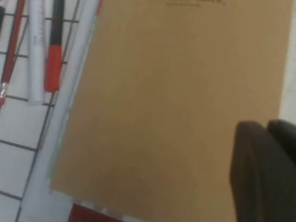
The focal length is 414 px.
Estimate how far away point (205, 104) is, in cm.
29.0
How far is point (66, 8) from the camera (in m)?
0.380
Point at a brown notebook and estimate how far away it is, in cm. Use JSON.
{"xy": [184, 75], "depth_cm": 30.2}
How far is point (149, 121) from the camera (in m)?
0.299
